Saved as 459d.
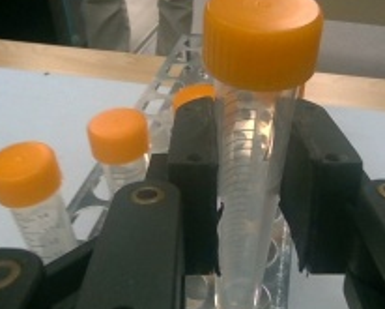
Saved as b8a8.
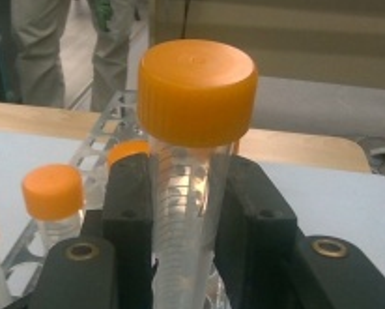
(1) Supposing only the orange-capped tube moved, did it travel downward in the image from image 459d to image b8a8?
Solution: yes
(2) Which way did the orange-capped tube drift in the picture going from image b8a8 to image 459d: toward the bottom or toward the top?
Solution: toward the top
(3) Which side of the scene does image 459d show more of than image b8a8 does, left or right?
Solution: left
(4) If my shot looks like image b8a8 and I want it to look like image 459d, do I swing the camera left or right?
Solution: left
